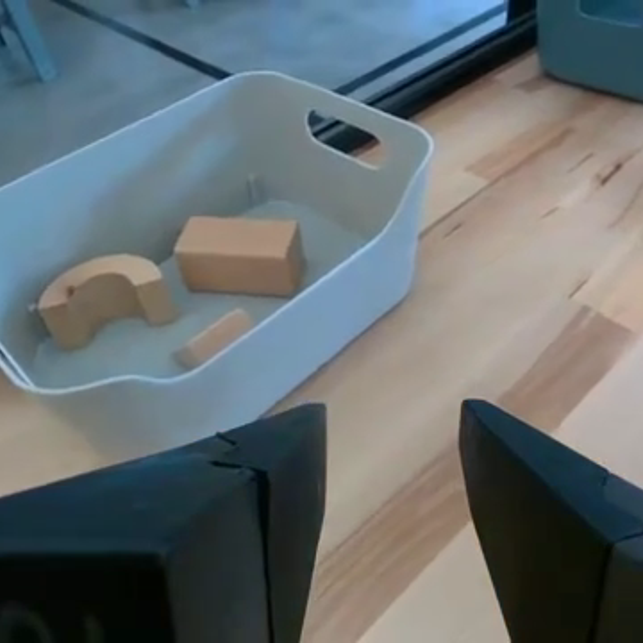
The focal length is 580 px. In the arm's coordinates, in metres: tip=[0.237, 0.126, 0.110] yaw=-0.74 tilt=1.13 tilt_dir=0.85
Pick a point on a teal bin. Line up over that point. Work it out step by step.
Teal bin: pixel (640, 50)
Spot straight below the gripper: (387, 636)
Offset right in the image ≈ 0.191 m
Offset up in the image ≈ 0.344 m
Image right, in the arm's axes = (cos(yaw), sin(yaw)) = (cos(-0.74), sin(-0.74)) = (0.738, -0.674)
Image up, in the arm's axes = (-sin(yaw), cos(yaw)) = (0.674, 0.738)
Move = offset right · image right + offset up · image up = 0.191 · (0.738, -0.674) + 0.344 · (0.674, 0.738) = (0.373, 0.125) m
Goal = tip + move = (0.237, 0.126) + (0.373, 0.125) = (0.610, 0.251) m
Distance to move = √(0.373² + 0.125²) = 0.393 m
Lined up before moving (within 0.02 m)? 0.393 ≥ 0.02, so no
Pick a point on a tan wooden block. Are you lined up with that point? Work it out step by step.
Tan wooden block: pixel (238, 256)
Spot straight below the gripper: (387, 636)
Offset right in the image ≈ -0.065 m
Offset up in the image ≈ 0.166 m
Image right, in the arm's axes = (cos(yaw), sin(yaw)) = (cos(-0.74), sin(-0.74)) = (0.738, -0.674)
Image up, in the arm's axes = (-sin(yaw), cos(yaw)) = (0.674, 0.738)
Move = offset right · image right + offset up · image up = -0.065 · (0.738, -0.674) + 0.166 · (0.674, 0.738) = (0.064, 0.166) m
Goal = tip + move = (0.237, 0.126) + (0.064, 0.166) = (0.301, 0.292) m
Distance to move = √(0.064² + 0.166²) = 0.178 m
Lined up (within 0.02 m)? 0.178 ≥ 0.02, so no
